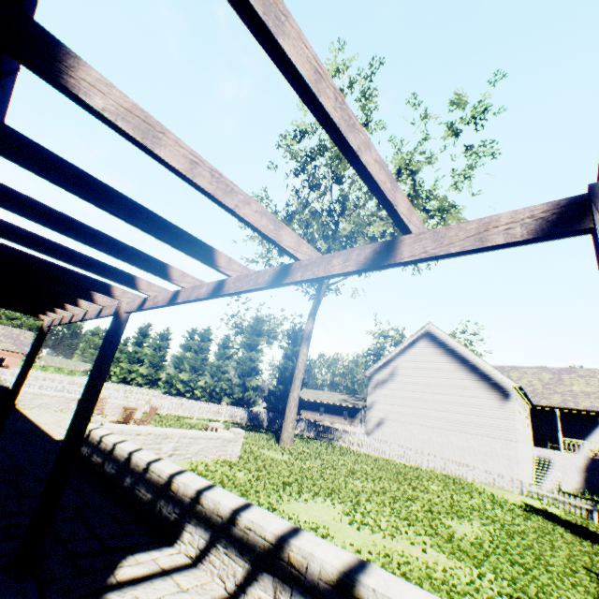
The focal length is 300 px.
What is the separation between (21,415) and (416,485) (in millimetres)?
16308

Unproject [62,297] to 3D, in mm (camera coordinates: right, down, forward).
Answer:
(-3908, -39, 4934)

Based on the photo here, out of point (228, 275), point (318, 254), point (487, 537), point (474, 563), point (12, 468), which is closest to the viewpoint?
point (318, 254)

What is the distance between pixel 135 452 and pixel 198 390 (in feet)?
124

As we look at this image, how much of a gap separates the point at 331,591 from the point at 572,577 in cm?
865

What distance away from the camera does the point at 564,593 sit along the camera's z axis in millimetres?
6258

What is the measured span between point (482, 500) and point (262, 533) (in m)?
13.5

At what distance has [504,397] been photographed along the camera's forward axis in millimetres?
19469

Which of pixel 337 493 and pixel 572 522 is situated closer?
pixel 337 493

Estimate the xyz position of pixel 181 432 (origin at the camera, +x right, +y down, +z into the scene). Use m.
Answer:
(-3.76, 4.24, 9.52)

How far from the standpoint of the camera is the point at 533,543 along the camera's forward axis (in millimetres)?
8773

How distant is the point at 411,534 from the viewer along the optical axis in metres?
7.36

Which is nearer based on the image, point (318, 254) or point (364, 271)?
point (364, 271)

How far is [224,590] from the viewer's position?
3418mm

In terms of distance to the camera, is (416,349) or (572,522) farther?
(416,349)

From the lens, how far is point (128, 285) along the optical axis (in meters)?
3.49

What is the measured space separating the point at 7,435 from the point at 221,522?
8719 millimetres

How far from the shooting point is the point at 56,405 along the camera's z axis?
591 inches

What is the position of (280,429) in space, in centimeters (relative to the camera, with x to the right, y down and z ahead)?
(-186, 1259, 2909)

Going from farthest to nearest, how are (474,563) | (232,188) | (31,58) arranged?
1. (474,563)
2. (232,188)
3. (31,58)

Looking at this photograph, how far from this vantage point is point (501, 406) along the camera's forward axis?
1942 centimetres

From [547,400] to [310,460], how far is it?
24102 mm

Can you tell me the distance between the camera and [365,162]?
1.26 m
